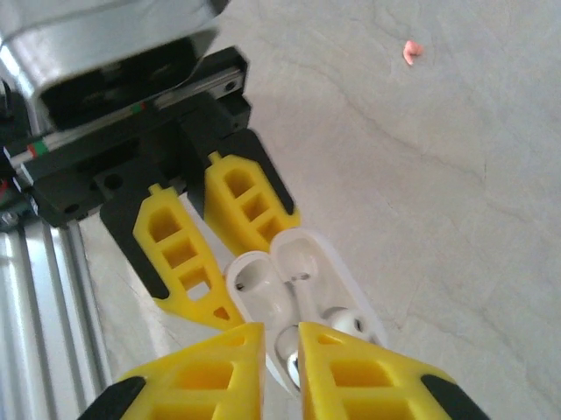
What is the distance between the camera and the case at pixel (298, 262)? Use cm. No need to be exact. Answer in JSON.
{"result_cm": 12}
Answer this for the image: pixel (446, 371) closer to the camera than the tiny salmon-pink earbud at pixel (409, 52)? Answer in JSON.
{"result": true}
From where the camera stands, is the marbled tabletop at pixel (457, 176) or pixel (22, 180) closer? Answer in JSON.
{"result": "pixel (22, 180)"}
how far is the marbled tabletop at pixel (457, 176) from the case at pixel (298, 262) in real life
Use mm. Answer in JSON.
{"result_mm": 324}
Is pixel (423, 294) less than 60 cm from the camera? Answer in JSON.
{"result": true}
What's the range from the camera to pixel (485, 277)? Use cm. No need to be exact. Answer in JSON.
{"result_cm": 34}
